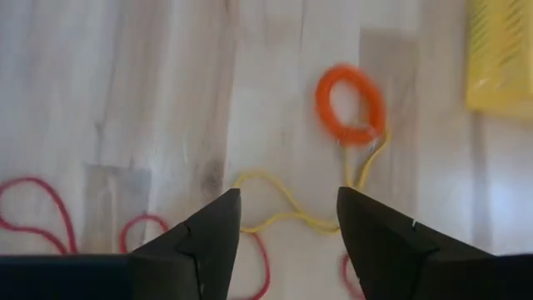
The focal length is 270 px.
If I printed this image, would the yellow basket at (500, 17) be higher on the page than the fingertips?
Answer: yes
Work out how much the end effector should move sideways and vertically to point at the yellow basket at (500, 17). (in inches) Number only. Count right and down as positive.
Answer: (5.4, -3.1)
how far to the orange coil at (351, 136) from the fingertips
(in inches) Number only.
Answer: 3.4
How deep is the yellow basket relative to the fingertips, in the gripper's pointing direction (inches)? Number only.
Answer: 3.7
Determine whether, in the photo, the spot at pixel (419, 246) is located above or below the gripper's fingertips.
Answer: below
